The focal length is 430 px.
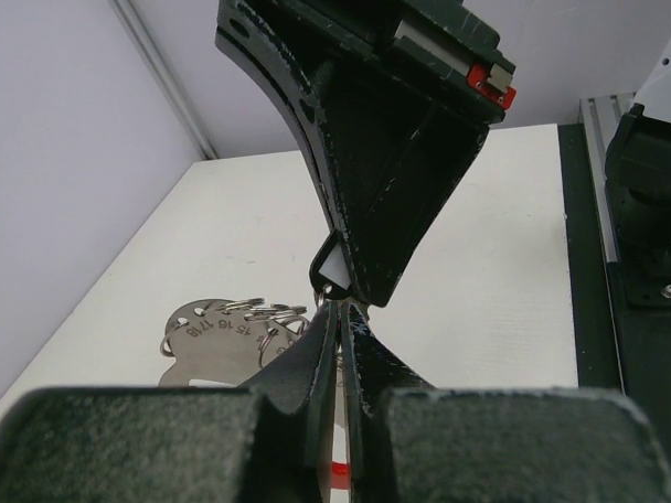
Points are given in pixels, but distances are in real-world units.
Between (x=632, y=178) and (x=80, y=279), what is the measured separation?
2.468ft

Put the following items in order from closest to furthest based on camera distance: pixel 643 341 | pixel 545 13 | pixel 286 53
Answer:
pixel 286 53, pixel 643 341, pixel 545 13

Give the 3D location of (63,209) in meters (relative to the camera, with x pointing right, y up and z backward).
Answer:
(-0.420, 0.065, -0.673)

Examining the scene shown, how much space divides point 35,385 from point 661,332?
735mm

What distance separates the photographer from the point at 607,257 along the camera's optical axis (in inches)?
17.82

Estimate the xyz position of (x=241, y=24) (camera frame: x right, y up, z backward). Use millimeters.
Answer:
(-32, 76, -147)

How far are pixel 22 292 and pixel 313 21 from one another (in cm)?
66.4

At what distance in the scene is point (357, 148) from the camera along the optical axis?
155 mm

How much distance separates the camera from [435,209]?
0.556 ft

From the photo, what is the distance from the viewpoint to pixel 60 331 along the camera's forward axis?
649 millimetres

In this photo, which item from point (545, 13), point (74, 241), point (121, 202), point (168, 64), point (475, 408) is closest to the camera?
point (475, 408)

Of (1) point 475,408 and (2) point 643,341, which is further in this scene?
(2) point 643,341

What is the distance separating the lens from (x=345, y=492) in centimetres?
6.7

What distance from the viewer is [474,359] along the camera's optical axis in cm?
42.0

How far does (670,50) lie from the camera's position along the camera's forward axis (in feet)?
1.10

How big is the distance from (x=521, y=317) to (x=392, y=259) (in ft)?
1.06

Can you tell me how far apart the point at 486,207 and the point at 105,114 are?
2.100 feet

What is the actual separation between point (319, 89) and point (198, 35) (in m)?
0.76

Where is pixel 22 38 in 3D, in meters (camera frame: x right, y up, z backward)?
(-0.446, 0.304, -0.628)

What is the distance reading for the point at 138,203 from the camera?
80.1 centimetres

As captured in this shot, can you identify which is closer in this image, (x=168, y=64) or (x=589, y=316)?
(x=589, y=316)

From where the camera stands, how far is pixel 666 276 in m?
0.41

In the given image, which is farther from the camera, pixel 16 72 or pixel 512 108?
pixel 512 108
